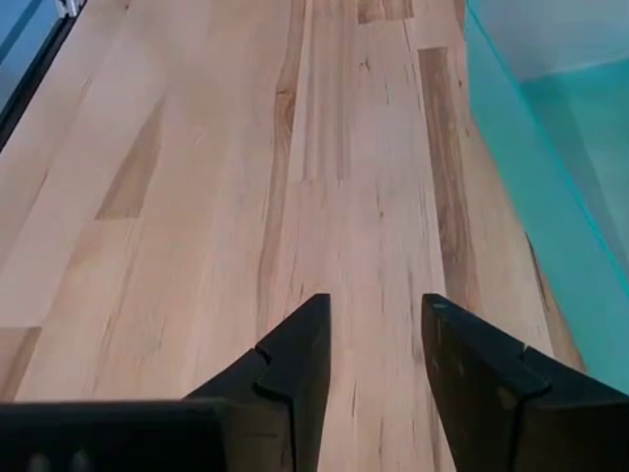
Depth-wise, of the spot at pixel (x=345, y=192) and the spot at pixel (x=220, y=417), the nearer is the spot at pixel (x=220, y=417).
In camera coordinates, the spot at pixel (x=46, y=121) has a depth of 34.1 cm.
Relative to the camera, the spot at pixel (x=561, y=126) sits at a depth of 24.5 cm.
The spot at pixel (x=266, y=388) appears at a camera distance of 6.1 cm.
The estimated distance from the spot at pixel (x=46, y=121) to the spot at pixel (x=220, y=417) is 37.9 cm.
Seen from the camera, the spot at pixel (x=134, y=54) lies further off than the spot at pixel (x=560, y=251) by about 18.9 cm.
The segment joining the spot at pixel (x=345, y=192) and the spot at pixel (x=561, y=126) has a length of 13.5 cm.
